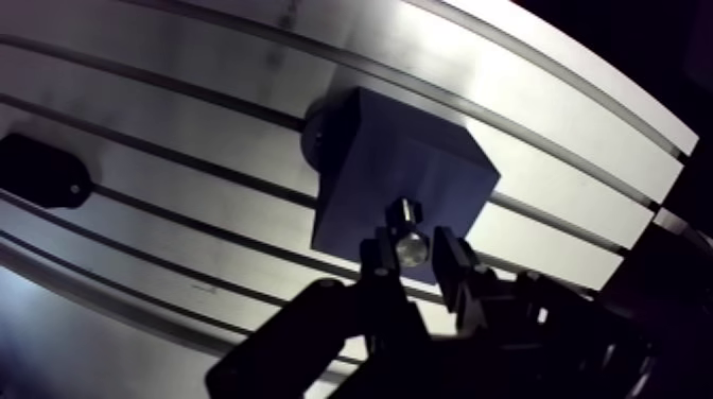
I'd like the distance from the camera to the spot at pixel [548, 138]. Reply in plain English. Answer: It's 25.0cm away.
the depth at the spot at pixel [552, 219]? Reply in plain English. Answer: About 29.0cm.
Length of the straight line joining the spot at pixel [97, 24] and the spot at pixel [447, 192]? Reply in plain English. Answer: Somewhere around 24.3cm.
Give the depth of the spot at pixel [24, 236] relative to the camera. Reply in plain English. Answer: Somewhere near 30.6cm.
